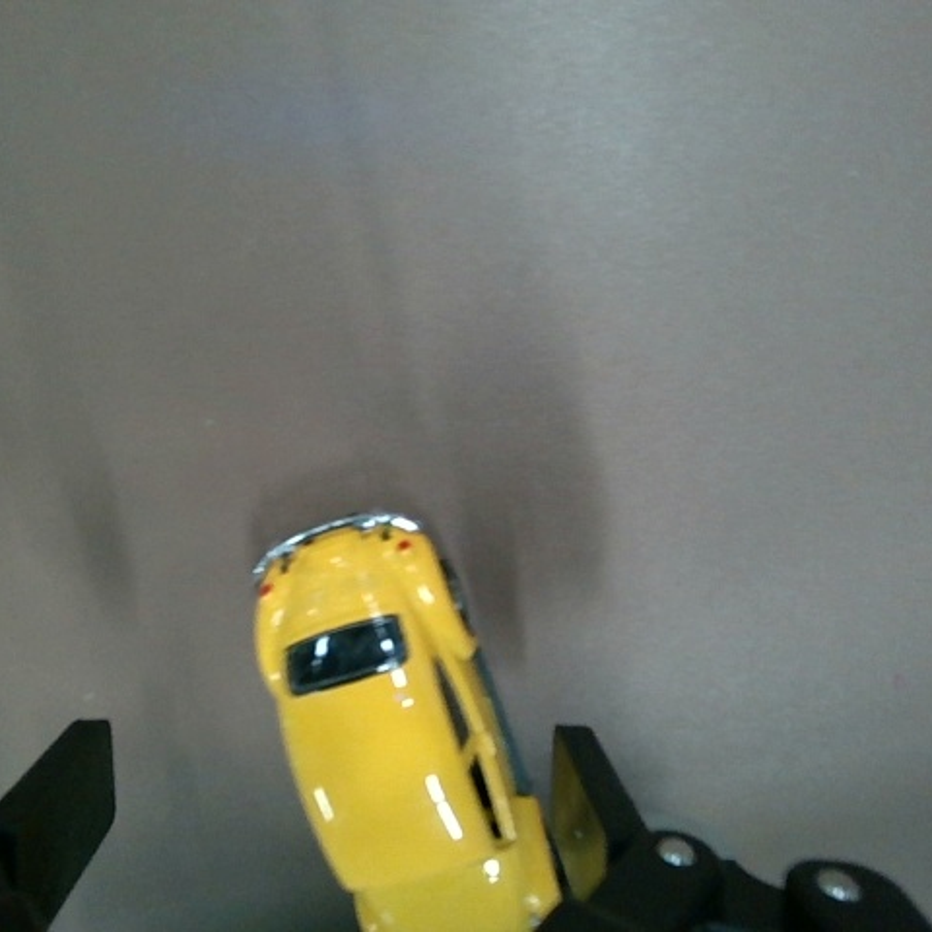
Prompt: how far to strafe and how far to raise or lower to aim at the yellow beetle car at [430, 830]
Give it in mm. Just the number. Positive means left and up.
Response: -19, -9

